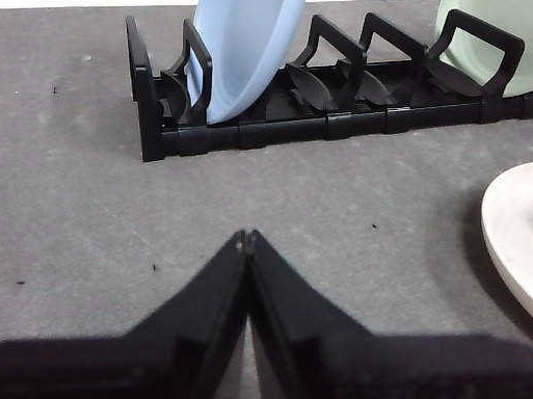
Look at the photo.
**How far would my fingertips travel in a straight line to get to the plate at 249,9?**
31.8 cm

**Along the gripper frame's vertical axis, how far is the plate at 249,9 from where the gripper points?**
up 4.2 cm

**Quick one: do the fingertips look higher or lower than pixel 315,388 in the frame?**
higher

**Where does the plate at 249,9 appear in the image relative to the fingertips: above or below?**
above

